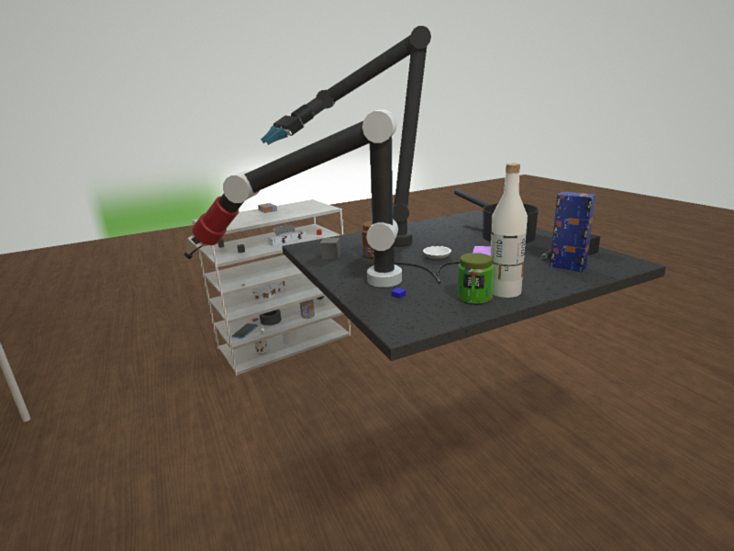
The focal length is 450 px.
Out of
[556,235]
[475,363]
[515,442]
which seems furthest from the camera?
[475,363]

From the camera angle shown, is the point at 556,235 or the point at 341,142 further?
the point at 556,235

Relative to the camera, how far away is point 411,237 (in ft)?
4.805

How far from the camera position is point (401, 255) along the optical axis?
1.377 meters

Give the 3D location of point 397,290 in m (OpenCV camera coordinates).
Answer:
(0.074, 0.037, 1.099)

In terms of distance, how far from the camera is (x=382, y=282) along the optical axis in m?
1.146

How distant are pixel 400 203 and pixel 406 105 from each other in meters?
0.288

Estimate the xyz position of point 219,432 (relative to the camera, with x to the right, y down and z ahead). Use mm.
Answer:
(-601, 642, 1853)

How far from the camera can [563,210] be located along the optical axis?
1161 mm

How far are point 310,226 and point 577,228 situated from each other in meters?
1.637

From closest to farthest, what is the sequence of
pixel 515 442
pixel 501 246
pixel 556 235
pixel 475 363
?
pixel 501 246
pixel 556 235
pixel 515 442
pixel 475 363

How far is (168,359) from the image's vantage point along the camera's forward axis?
2413 millimetres

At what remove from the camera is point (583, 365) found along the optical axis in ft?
7.083

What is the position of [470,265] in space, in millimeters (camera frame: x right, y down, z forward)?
(228, -21, 1005)

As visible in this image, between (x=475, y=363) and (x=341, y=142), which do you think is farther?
(x=475, y=363)

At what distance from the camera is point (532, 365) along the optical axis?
7.180 feet

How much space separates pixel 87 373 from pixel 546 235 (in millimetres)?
2277

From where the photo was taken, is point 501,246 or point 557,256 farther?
point 557,256

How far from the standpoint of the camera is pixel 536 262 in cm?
126.8

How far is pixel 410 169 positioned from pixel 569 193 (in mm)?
459

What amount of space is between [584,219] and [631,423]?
42.68 inches

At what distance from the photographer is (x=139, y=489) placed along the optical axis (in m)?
1.603

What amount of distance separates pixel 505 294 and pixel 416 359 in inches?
50.53
